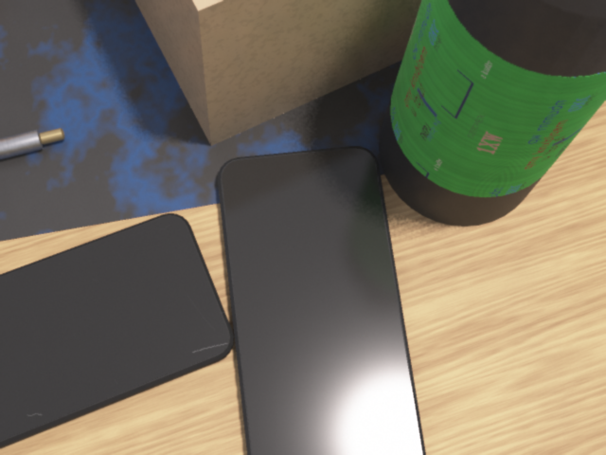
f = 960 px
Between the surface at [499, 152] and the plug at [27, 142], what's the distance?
21.0 centimetres

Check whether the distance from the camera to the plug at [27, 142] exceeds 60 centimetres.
no

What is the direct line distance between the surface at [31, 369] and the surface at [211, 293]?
8.1 centimetres

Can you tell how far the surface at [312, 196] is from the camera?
43.0 centimetres

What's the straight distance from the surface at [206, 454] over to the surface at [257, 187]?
11.8 centimetres

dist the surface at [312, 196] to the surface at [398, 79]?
6.9 centimetres

